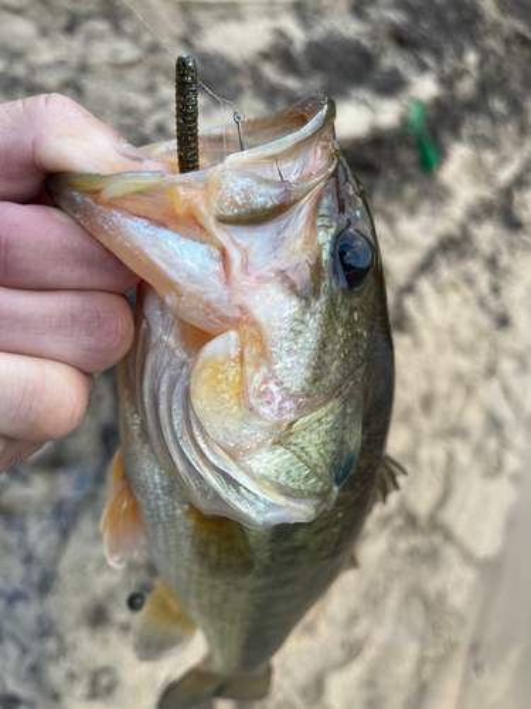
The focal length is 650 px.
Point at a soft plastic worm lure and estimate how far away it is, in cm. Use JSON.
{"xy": [187, 115], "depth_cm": 16.5}
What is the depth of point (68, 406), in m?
0.19
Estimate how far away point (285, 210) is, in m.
0.17
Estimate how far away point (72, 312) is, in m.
0.18
